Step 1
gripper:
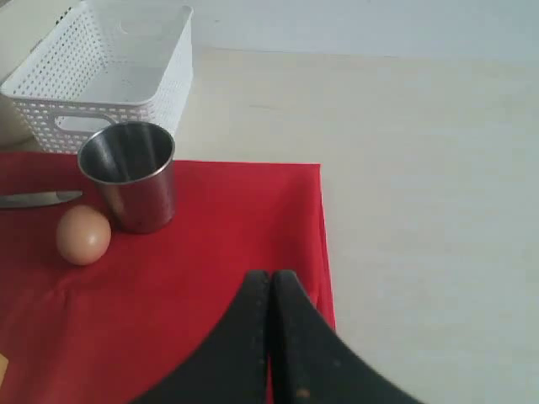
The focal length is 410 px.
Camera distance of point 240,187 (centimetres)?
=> About 41.4 centimeters
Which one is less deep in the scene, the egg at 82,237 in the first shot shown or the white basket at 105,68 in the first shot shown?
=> The egg
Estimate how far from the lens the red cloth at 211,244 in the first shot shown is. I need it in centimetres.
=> About 37.4 centimeters
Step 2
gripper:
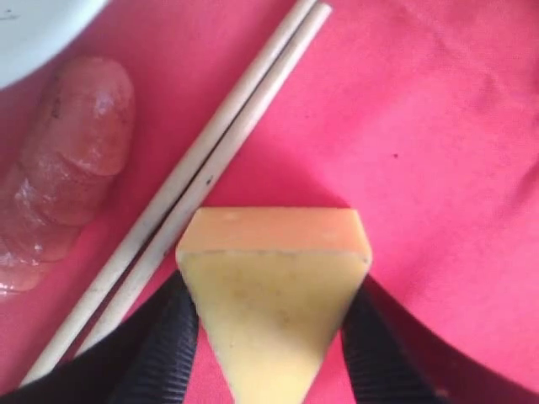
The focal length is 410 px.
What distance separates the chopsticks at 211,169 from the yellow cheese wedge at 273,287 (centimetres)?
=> About 4.7 centimeters
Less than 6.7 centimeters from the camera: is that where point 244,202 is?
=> No
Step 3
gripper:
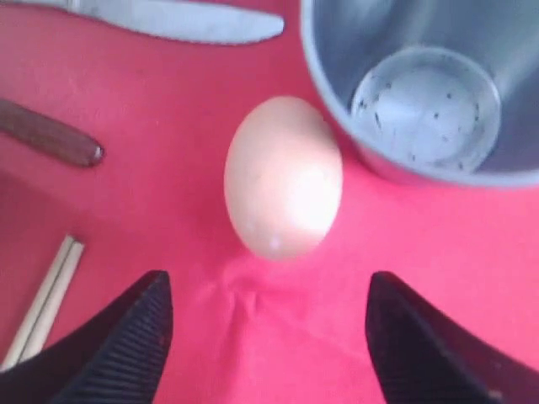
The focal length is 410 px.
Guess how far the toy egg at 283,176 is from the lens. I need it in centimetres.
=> About 13.3 centimeters
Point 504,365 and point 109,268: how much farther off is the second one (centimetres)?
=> About 10.6 centimeters
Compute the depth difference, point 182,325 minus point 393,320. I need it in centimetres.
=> About 7.0 centimeters
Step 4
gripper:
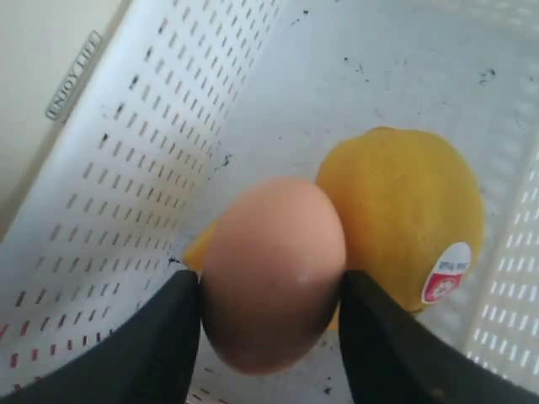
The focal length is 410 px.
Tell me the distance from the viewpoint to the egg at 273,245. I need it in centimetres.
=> About 10.5 centimeters
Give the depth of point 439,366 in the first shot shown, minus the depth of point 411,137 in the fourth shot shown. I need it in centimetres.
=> 17.3 centimeters
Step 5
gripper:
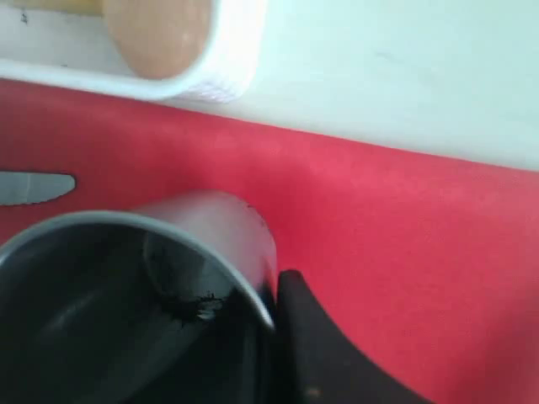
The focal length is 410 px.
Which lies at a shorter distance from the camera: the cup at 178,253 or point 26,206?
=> The cup at 178,253
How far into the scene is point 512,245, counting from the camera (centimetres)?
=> About 16.6 centimeters
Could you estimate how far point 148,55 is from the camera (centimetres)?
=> About 15.9 centimeters
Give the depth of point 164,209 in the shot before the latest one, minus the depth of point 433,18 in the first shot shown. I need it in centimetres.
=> -39.1 centimeters
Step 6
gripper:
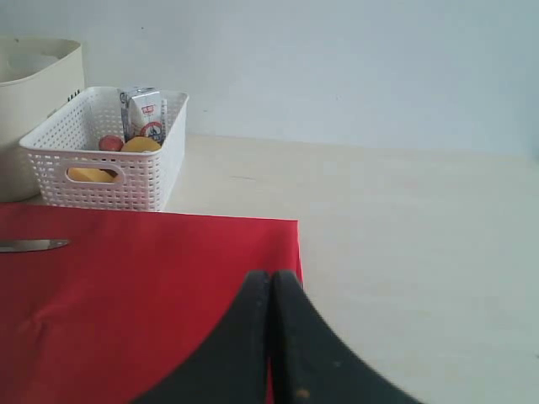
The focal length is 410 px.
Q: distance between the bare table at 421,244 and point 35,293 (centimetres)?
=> About 39.4 centimeters
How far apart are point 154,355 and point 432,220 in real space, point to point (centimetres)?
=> About 36.1 centimeters
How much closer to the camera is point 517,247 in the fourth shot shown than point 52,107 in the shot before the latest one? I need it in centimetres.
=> 3.2 centimeters
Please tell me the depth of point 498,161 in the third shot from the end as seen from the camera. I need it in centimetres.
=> About 17.6 centimeters
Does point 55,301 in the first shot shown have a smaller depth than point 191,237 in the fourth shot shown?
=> No
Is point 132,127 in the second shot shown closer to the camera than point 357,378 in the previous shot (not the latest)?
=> No
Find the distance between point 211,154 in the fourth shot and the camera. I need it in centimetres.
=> About 19.6 centimeters
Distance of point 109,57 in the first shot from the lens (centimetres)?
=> About 57.3 centimeters
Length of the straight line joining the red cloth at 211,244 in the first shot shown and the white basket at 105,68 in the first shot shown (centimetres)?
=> About 33.7 centimeters
